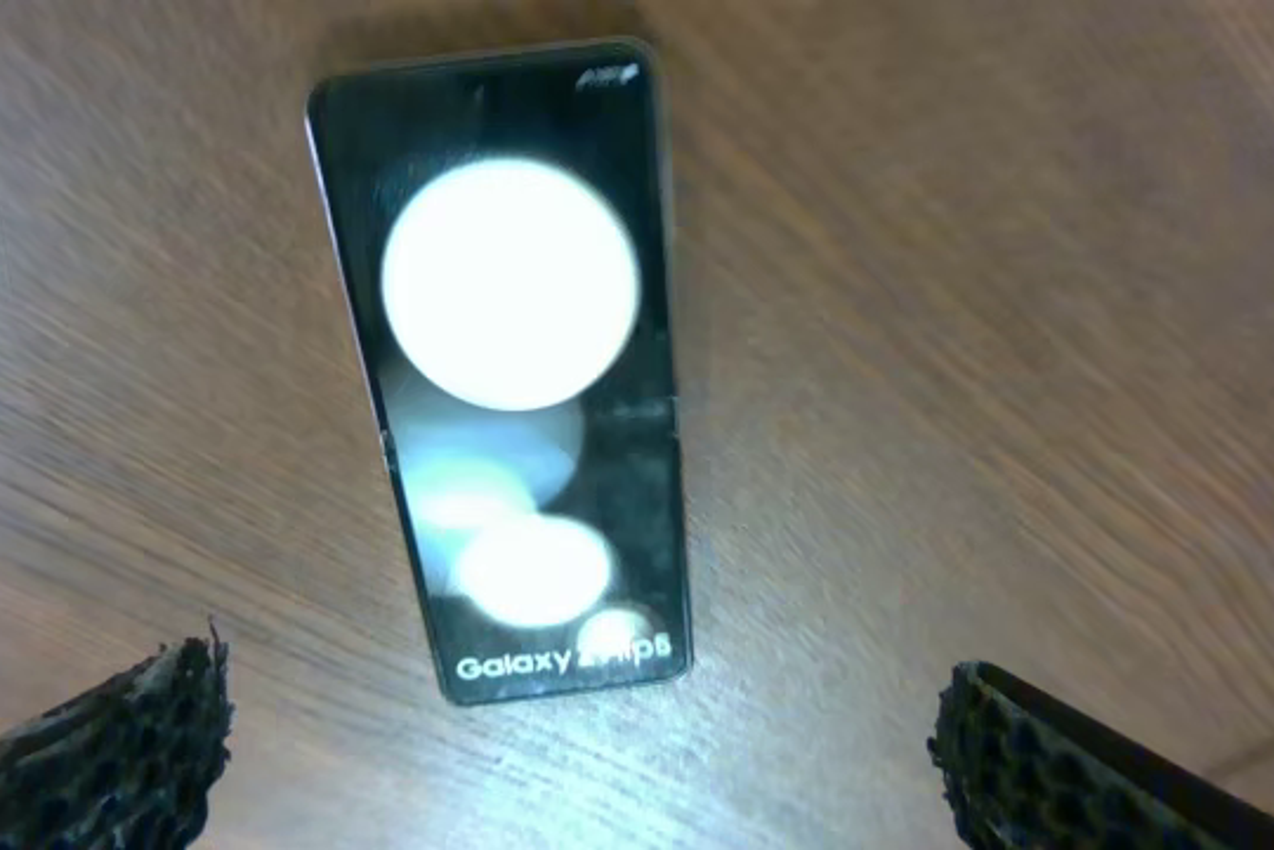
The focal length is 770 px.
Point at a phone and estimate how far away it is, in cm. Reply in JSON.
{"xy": [489, 154], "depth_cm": 16.1}
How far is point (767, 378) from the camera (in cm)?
19.6
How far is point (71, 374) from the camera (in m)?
0.18
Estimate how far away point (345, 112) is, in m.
0.16
